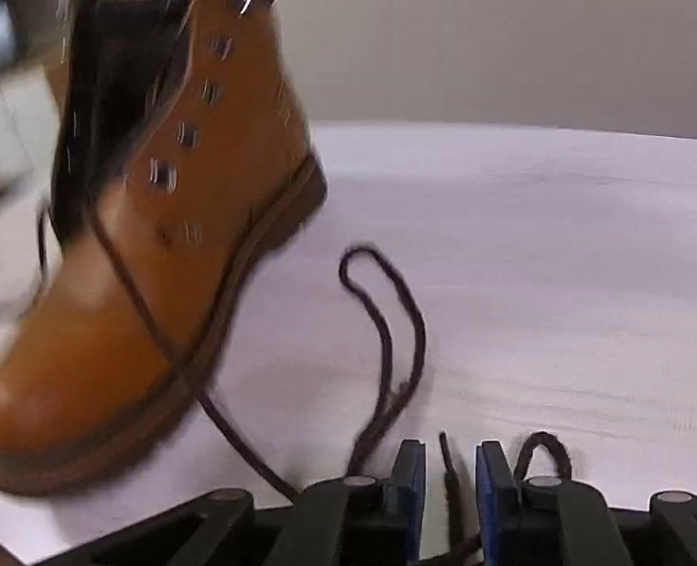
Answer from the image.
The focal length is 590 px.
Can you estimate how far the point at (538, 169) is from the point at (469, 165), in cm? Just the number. 4.5
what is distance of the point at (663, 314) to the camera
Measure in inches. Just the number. 8.6
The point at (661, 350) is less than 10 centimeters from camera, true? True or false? false
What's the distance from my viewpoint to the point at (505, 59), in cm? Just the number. 157.6
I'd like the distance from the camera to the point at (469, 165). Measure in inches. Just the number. 14.3
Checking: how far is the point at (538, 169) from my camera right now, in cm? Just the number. 34.1
